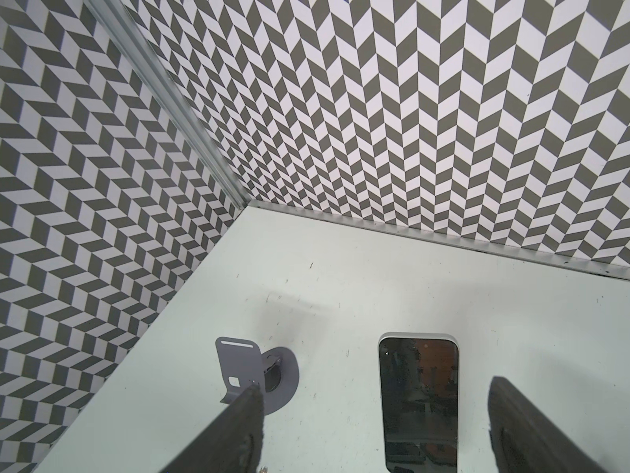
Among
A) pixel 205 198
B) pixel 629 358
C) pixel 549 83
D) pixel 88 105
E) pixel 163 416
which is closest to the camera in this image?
pixel 549 83

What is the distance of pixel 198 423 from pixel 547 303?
51.6cm

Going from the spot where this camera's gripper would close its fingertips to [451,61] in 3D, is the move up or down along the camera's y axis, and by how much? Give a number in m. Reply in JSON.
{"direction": "up", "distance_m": 0.228}

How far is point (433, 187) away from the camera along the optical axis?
1.295 feet

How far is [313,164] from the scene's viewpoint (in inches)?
19.57

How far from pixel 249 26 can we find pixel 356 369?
44.8cm

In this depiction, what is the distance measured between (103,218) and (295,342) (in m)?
0.394

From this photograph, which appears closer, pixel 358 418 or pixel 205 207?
pixel 358 418

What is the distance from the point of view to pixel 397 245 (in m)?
0.466

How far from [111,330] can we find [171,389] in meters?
0.218

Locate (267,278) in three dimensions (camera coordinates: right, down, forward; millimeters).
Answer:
(-83, 74, 506)

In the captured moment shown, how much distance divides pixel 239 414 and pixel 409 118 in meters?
0.351

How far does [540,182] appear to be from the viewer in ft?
0.993

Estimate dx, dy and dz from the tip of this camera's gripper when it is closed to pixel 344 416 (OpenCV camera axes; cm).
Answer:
(2.3, 16.1, 23.8)

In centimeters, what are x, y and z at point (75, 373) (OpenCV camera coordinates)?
(-40.4, 22.1, 51.9)

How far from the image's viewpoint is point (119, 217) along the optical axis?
1.779 ft

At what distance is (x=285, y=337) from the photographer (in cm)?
42.3

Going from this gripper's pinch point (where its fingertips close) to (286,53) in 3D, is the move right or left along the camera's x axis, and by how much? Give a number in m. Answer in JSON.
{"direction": "left", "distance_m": 0.050}

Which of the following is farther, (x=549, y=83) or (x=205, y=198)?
(x=205, y=198)

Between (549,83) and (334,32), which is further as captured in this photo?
(334,32)

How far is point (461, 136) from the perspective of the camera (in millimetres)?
316

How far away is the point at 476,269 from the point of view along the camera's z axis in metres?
0.394

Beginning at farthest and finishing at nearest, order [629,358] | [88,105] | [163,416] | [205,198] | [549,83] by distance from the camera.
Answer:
[205,198] → [88,105] → [163,416] → [629,358] → [549,83]

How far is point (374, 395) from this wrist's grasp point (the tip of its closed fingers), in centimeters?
28.7

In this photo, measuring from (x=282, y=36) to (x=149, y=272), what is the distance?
497 mm

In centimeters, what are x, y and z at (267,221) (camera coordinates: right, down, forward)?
(-9.5, -2.8, 59.9)

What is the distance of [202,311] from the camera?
0.504 m
